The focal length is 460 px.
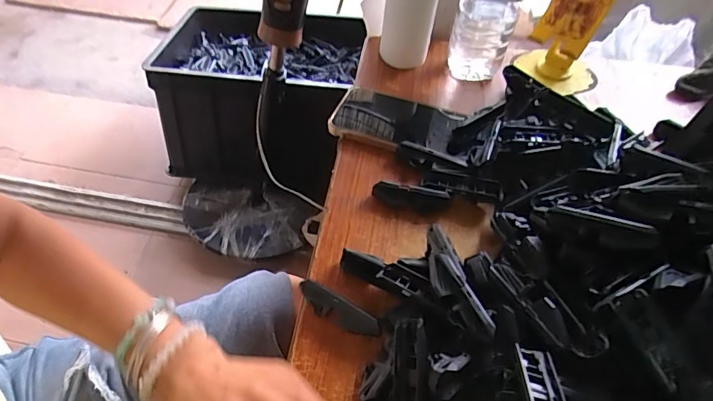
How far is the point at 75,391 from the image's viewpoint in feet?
1.273

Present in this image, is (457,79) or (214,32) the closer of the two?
(457,79)

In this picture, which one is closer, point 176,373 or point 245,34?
point 176,373

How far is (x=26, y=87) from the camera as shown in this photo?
4.941 ft

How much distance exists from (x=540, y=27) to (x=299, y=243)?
68.1 centimetres

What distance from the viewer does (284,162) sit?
1039mm

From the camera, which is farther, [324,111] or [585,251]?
[324,111]

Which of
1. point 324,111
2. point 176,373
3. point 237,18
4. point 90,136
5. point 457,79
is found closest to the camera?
point 176,373

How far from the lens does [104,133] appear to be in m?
1.375

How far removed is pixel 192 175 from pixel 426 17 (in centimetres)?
80.3

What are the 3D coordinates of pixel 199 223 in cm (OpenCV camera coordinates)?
(-38.4, 5.7, 107.5)

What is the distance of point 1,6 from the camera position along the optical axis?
1.796 m

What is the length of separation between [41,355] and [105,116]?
1181 mm

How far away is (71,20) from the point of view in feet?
5.710

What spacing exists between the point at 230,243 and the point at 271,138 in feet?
0.875

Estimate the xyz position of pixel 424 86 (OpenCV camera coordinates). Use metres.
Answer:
(0.082, -0.141, 0.586)

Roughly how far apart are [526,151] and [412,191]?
118mm

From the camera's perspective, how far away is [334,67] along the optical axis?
1.247 m

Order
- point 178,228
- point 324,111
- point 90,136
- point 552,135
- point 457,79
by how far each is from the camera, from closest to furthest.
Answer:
point 552,135
point 457,79
point 324,111
point 178,228
point 90,136

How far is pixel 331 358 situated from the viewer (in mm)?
348

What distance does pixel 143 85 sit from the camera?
1482mm

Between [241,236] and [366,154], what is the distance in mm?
660

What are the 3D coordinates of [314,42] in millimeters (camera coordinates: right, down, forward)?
(-126, -457, 1327)
